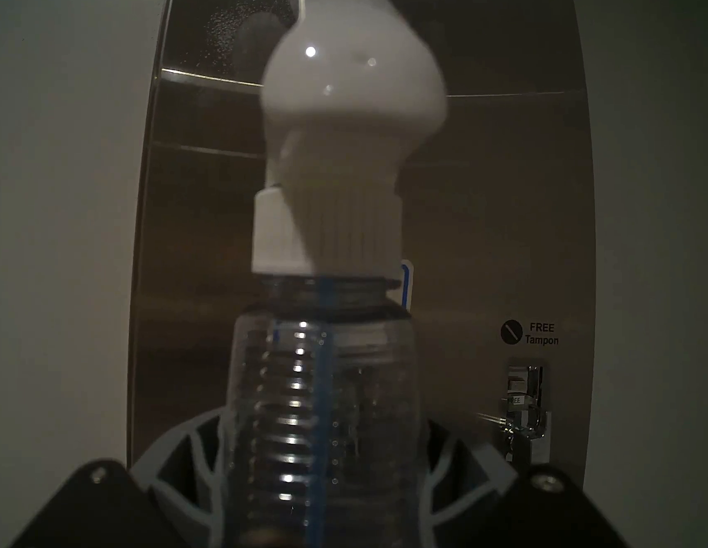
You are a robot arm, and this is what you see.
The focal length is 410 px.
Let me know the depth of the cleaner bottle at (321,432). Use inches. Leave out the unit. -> 3.0
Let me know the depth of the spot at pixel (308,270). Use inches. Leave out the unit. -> 3.3
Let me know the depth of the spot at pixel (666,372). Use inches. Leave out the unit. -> 14.3
